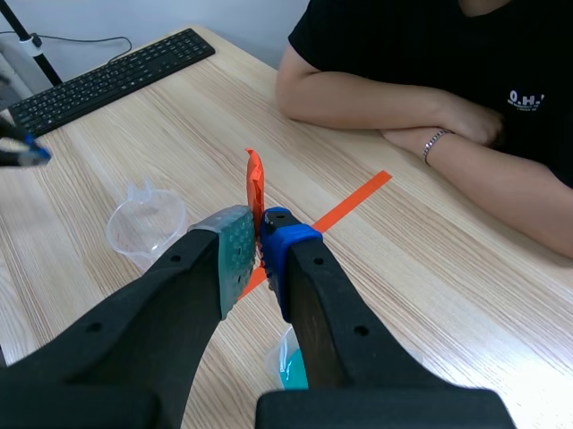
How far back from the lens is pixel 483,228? approx. 461 millimetres
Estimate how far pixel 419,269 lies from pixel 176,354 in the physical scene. approx. 401 millimetres
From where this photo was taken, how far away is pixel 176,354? approx. 84 millimetres
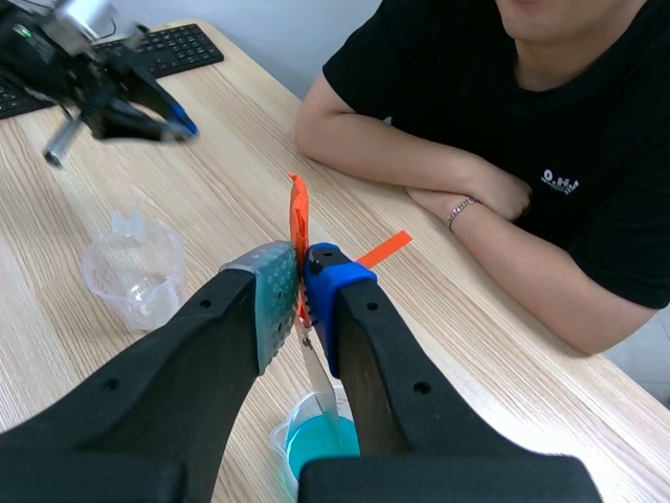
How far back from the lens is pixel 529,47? approx. 430 millimetres
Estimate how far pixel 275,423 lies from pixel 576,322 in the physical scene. approx. 357 millimetres
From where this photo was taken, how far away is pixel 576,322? approx. 473 millimetres
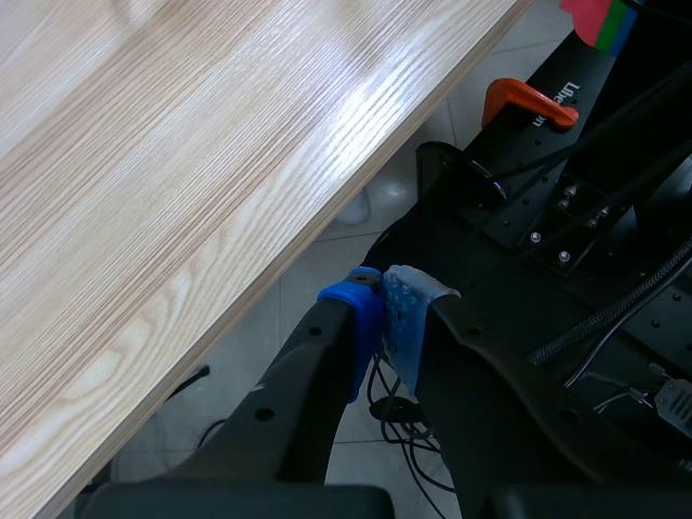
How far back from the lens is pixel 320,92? approx. 233 millimetres
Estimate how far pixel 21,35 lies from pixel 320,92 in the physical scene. approx. 258 millimetres
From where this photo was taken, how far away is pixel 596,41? approx. 250 millimetres
